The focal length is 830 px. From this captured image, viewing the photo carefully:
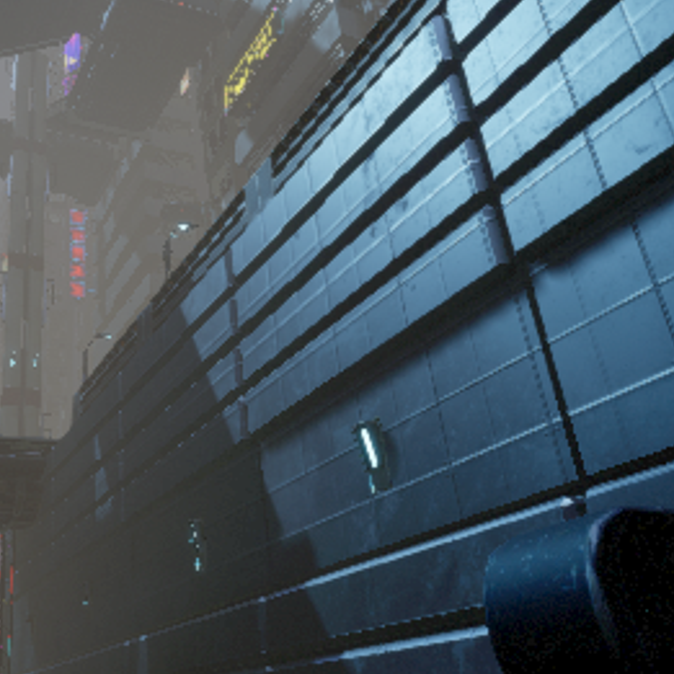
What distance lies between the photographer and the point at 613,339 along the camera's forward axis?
26.2ft

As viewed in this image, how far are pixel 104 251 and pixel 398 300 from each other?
5602 centimetres

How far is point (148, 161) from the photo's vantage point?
58.8 m

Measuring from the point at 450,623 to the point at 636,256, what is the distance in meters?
4.27

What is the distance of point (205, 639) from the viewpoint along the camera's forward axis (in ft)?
45.2

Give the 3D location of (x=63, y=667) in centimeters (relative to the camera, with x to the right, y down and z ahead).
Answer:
(-693, 826, 2030)

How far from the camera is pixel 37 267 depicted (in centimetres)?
4931

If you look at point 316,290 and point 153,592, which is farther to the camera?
point 153,592

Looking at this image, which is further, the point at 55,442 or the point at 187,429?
the point at 55,442

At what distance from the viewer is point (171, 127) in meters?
59.5

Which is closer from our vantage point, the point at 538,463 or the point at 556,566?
the point at 556,566

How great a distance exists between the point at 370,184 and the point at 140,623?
35.2 feet

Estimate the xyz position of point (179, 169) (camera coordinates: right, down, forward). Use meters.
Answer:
(-11.49, -12.10, 57.68)

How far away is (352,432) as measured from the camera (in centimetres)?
1090

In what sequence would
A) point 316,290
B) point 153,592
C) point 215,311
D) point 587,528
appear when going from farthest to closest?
point 153,592 → point 215,311 → point 316,290 → point 587,528

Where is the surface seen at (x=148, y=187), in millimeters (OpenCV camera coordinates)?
(-13509, -10651, 56628)

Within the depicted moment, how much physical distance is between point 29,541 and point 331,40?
69.9 ft

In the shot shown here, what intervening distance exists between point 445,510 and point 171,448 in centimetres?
796

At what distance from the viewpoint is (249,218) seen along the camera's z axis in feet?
49.6

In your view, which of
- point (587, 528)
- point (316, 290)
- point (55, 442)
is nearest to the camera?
point (587, 528)

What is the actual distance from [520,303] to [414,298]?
4.89ft

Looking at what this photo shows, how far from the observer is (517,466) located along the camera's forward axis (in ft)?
28.8

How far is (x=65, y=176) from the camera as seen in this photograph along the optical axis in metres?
58.8
